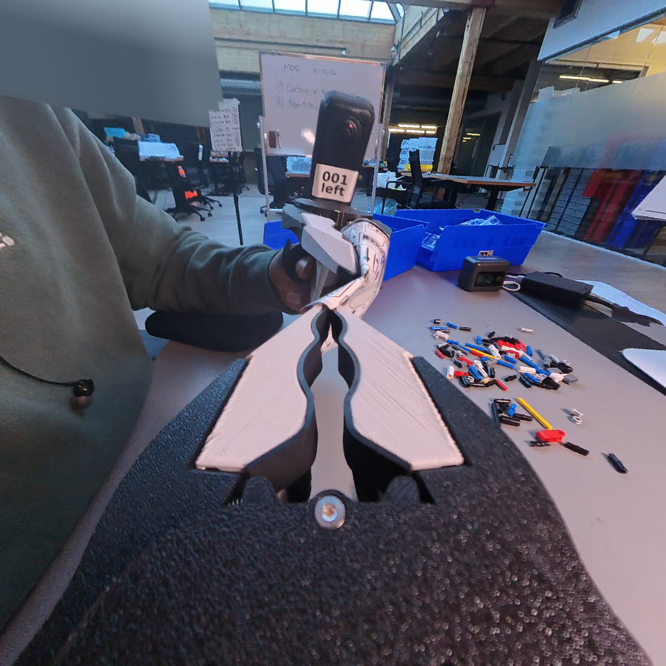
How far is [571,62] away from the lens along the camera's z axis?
13.604 feet

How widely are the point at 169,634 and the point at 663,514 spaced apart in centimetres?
32.3

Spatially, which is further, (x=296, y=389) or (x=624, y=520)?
(x=624, y=520)

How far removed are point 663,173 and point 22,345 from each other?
213.05 inches

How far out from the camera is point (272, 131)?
2.131 meters

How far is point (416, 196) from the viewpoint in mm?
3412

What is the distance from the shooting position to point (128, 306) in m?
0.293

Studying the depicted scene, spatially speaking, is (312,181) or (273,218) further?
(273,218)

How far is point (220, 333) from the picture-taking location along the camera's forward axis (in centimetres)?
35.6

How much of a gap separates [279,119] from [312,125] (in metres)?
0.252

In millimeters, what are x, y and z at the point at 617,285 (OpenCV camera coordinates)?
(2621, -437, 2576)

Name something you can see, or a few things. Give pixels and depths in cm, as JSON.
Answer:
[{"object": "black adapter", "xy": [555, 288], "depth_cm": 51.7}, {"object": "sheet", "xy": [371, 252], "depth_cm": 15.4}]

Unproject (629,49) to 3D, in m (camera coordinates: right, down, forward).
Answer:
(3.748, -3.586, 3.533)

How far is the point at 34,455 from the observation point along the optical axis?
169mm

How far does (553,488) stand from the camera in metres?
0.217

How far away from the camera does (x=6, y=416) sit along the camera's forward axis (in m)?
0.160

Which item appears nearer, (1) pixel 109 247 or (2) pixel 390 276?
(1) pixel 109 247

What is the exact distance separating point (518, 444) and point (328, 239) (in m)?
0.244
